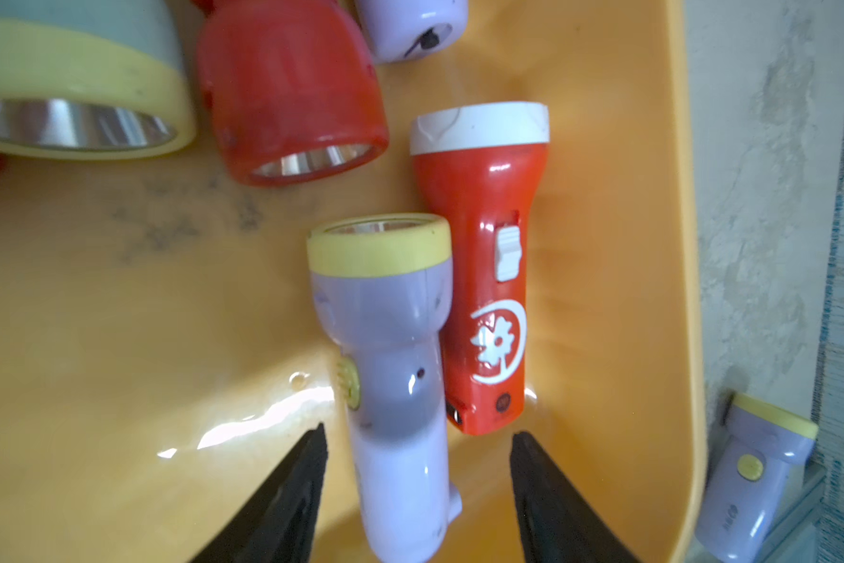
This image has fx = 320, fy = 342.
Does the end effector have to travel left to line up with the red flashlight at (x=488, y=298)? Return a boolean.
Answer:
false
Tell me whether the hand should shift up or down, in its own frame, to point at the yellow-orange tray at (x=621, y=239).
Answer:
up
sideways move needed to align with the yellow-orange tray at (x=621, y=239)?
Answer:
right by 2.6 inches
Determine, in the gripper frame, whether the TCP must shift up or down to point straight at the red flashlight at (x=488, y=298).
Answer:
up
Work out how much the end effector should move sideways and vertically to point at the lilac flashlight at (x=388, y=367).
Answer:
left by 0.4 inches, then up by 0.8 inches
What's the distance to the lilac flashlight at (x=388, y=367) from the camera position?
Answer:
3.8 inches
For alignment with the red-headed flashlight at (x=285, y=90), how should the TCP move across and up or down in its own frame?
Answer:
left by 1.2 inches, then up by 3.5 inches
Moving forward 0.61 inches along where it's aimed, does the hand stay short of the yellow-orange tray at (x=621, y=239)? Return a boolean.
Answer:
true
